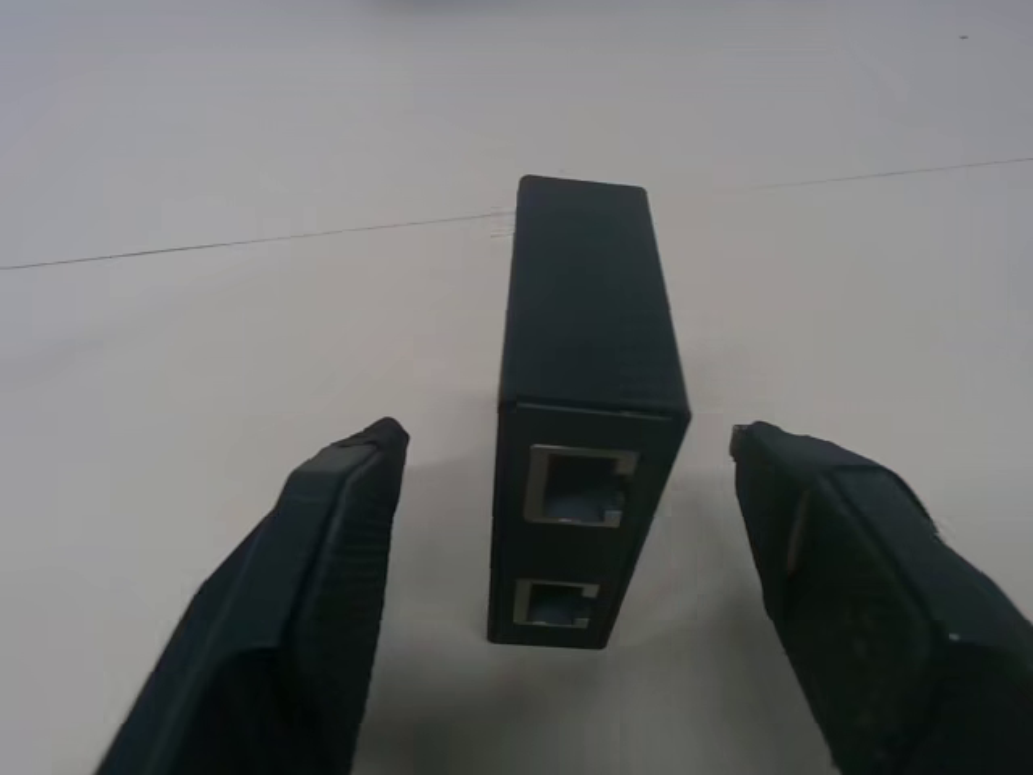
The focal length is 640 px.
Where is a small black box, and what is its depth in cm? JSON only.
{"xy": [585, 402], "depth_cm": 6.6}
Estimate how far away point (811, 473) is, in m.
0.073
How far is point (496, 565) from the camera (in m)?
0.086
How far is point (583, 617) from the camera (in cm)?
9.8
